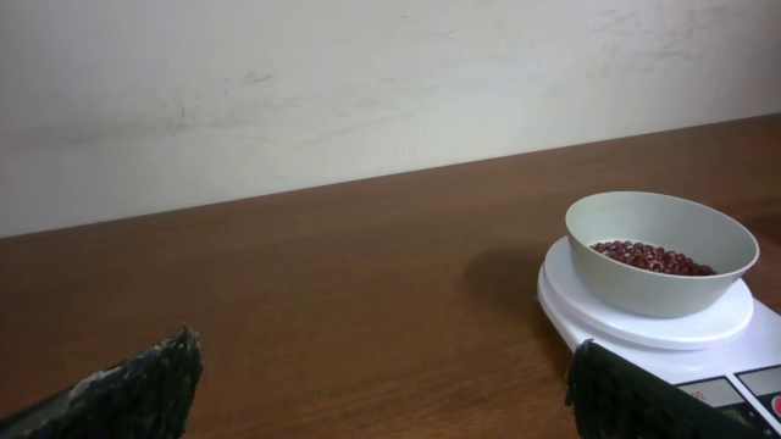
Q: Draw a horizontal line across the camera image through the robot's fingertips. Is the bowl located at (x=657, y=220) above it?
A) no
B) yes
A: B
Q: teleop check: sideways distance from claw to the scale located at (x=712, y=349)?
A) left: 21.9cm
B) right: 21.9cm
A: B
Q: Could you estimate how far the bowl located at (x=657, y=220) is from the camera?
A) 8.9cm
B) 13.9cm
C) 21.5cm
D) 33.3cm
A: D
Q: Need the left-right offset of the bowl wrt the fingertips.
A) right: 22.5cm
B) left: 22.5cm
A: A
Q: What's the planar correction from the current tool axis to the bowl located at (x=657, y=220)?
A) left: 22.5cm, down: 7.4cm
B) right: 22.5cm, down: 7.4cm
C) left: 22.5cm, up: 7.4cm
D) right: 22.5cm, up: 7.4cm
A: B
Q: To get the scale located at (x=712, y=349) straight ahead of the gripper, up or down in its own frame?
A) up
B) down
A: B
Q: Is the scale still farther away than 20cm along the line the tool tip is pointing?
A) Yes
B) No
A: B
